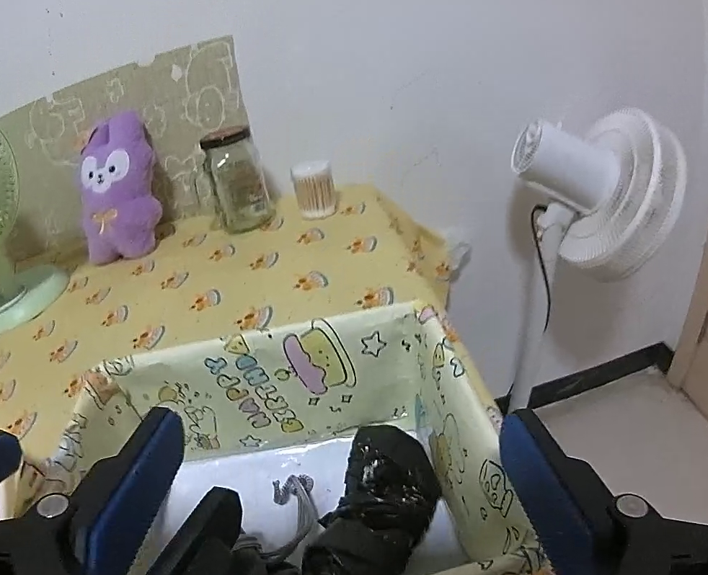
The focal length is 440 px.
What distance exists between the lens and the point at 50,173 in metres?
0.615

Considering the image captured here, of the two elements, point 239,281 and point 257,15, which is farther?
point 257,15

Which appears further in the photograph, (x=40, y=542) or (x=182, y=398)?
(x=182, y=398)

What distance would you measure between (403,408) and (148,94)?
0.611 m

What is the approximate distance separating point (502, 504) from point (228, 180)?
0.536 m

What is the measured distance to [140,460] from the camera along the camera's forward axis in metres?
0.083

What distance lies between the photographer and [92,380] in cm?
21.2

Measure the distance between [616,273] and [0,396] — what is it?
2.690 ft

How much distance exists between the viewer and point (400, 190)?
2.465ft

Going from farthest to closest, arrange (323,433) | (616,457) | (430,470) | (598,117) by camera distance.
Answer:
(616,457) > (598,117) > (323,433) > (430,470)

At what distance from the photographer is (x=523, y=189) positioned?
78.6 cm

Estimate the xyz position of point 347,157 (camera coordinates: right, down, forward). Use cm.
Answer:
(-1.0, -21.2, 70.6)

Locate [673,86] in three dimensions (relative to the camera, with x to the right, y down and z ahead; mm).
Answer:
(697, -437, 708)

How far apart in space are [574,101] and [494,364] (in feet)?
2.006

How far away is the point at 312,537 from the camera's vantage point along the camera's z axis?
207 millimetres

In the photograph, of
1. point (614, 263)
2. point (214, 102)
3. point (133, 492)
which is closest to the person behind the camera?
point (133, 492)

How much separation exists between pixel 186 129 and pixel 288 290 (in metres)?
0.368

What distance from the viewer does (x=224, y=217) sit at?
60.1cm

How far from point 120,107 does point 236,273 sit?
0.366m

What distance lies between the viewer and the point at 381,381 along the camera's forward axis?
0.249 m

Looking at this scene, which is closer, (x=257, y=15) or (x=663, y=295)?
(x=257, y=15)

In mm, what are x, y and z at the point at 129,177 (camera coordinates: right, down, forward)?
(-321, -159, 568)

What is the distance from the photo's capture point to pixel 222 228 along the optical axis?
628mm
